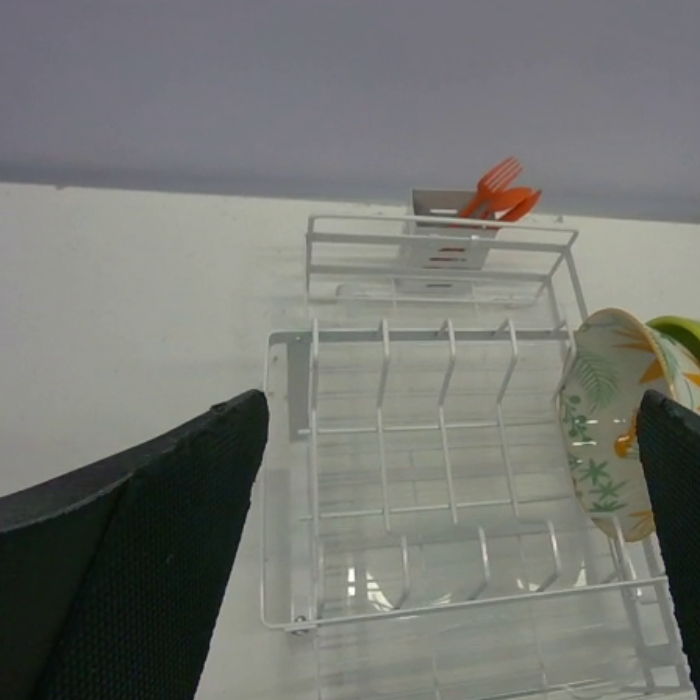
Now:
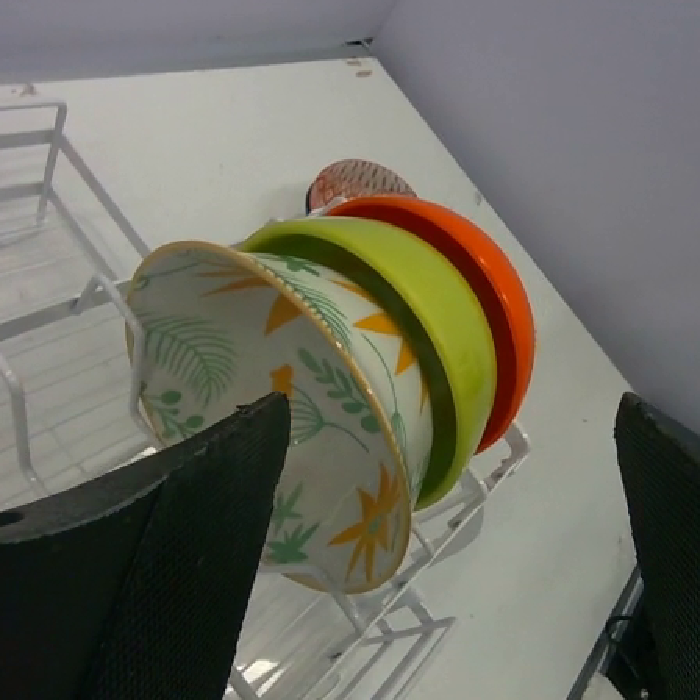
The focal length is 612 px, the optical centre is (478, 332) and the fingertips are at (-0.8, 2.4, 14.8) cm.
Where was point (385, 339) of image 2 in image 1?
[699, 390]
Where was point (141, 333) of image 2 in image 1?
[574, 356]
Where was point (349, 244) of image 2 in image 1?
out of view
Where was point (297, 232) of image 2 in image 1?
[677, 323]
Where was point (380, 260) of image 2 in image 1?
out of view
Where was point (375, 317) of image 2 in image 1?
[699, 377]
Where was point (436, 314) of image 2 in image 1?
out of view
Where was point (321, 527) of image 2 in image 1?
[628, 505]
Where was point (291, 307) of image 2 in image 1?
[659, 366]
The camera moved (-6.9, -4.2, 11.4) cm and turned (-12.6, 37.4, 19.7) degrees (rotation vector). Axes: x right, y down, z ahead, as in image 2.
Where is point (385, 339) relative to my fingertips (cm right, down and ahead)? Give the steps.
In image 1: (699, 390)
Lens distortion: small
With the camera's turn undone = (699, 390) rotated by (12.6, -37.4, -19.7) degrees = (273, 246)
Shift in x = 273 - 385 = -112 px
Pixels from centre = 273 - 478 = -205 px
Depth = (focal length * move right - pixels from centre * move ahead) / shift = (612 * (-6.9) - (-205) * 11.4) / (-112) = (-4222.8 - (-2337)) / (-112) = -1885.8 / (-112) = 16.8 cm
Right of the camera = (x - centre x) * depth / focal length = (385 - 478) * 16.8 / 612 = -2.6 cm
Down from the camera = (y - centre y) * depth / focal length = (339 - 332) * 16.8 / 612 = 0.2 cm
Offset = (right, down, depth) - fingertips = (-2.6, 0.2, 16.8) - (-0.8, 2.4, 14.8) = (-1.8, -2.2, 2.0) cm
If I closed now, would that point be between the fingertips? no
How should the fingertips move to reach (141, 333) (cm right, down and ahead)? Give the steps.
In image 1: (574, 356)
Lens distortion: small
With the camera's turn undone = (574, 356) rotated by (12.6, -37.4, -19.7) degrees = (127, 251)
Shift in y = 251 - 333 = -82 px
Pixels from centre = 251 - 332 = -81 px
Depth = (focal length * move down - pixels from centre * move ahead) / shift = (612 * (-4.2) - (-81) * 11.4) / (-82) = (-2570.4 - (-923.4)) / (-82) = -1647 / (-82) = 20.1 cm
Right of the camera = (x - centre x) * depth / focal length = (141 - 478) * 20.1 / 612 = -11.1 cm
Down from the camera = (y - centre y) * depth / focal length = (333 - 332) * 20.1 / 612 = 0.0 cm
Offset = (right, down, depth) - fingertips = (-11.1, 0.0, 20.1) - (-0.8, 2.4, 14.8) = (-10.3, -2.4, 5.3) cm
If I closed now, would that point be between the fingertips? no
